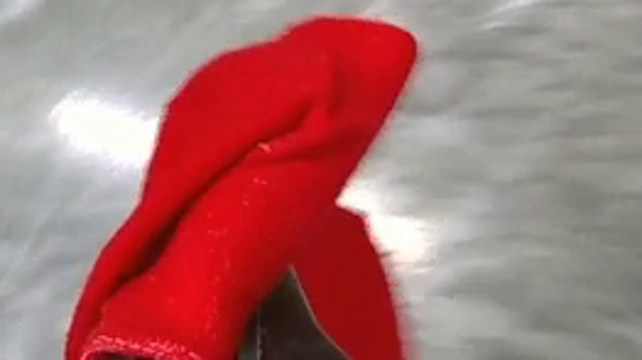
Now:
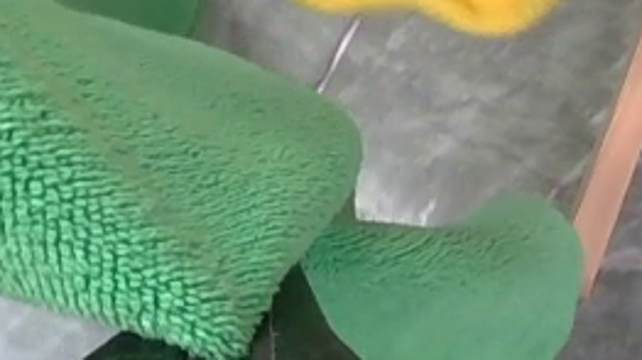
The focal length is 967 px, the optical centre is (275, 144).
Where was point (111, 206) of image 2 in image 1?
moved
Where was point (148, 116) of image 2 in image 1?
moved
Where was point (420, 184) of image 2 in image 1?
out of view
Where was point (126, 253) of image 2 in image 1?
moved
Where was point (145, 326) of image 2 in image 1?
moved
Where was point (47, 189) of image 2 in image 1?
moved
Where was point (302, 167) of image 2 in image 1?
moved
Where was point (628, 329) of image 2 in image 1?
out of view
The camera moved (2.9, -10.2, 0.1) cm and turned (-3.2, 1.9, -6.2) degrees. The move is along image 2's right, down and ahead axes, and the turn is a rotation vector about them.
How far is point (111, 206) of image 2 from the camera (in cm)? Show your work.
Match in image 1: it moved, so can't triangulate
Depth ≈ 10.3 cm
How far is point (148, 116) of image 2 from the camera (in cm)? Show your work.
Match in image 1: it moved, so can't triangulate
Depth ≈ 11.5 cm
